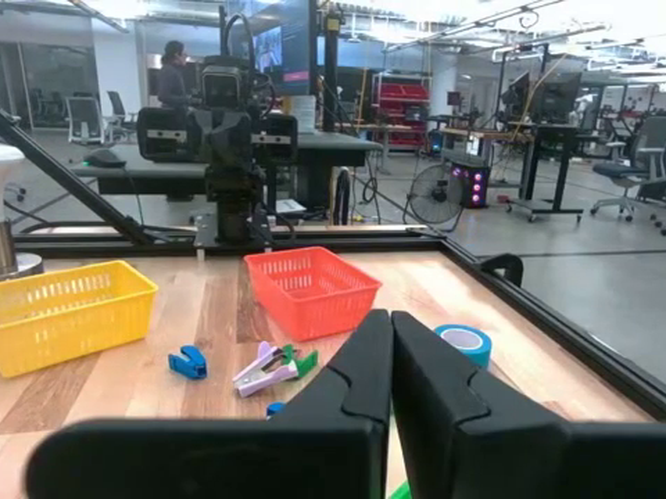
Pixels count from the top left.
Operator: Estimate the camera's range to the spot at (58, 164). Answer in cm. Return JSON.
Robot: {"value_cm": 66.9}
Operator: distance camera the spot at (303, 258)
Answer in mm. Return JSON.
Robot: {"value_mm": 615}
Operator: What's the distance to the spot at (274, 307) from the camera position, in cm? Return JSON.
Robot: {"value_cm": 52.6}
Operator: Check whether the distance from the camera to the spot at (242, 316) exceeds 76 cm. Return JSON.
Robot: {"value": false}
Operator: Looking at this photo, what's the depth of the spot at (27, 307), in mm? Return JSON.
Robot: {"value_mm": 480}
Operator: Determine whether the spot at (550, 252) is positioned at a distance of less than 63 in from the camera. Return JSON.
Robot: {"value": false}
